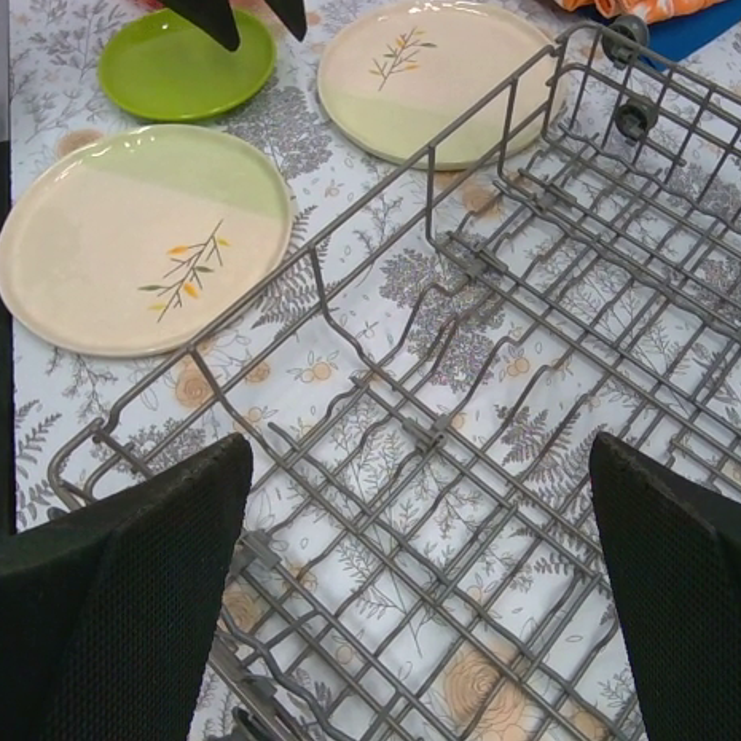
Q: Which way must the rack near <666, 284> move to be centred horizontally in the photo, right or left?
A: left
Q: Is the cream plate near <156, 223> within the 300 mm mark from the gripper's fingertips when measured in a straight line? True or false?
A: false
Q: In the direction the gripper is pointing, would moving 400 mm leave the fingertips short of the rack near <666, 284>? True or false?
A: false
